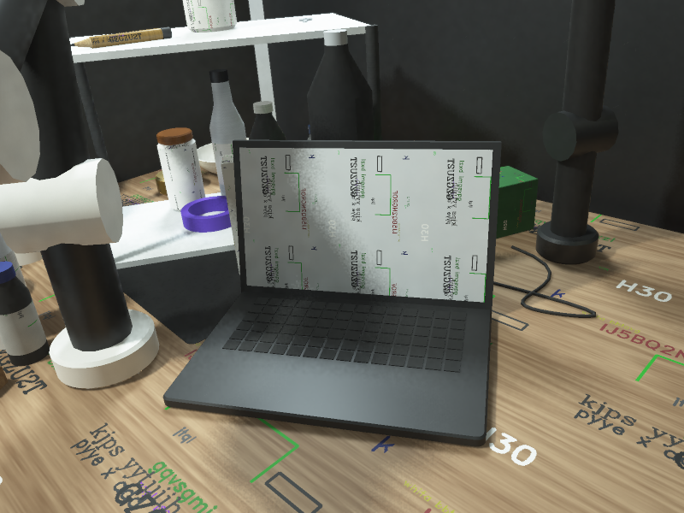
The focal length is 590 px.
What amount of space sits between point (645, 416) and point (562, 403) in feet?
0.237

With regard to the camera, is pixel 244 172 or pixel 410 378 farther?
pixel 244 172

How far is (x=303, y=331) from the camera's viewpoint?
0.680m

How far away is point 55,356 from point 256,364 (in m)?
0.217

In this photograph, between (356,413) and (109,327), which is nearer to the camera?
(356,413)

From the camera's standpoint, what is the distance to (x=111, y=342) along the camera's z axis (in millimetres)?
639

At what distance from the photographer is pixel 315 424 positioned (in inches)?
21.91

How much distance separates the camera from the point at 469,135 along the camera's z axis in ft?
3.678

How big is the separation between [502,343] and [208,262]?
0.453m

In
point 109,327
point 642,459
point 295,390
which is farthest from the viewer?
point 109,327

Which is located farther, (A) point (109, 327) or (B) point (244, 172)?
(B) point (244, 172)

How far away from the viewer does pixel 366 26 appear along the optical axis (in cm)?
81.4

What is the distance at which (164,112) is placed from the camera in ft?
4.229

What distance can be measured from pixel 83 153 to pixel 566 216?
0.597 m

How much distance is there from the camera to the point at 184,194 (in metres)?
1.026

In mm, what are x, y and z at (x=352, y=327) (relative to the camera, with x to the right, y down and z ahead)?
(12, 83, 680)

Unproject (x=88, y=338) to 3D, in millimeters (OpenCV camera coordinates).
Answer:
(-271, 87, 627)

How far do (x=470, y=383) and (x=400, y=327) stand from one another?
0.120m

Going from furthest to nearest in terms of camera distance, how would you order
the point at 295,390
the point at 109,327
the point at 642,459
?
1. the point at 109,327
2. the point at 295,390
3. the point at 642,459

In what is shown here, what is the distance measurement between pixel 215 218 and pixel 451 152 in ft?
1.451

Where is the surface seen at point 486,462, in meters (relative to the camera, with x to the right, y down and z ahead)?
(0.124, 0.178, 0.507)

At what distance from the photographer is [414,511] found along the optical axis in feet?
1.535

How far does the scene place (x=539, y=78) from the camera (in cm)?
98.3
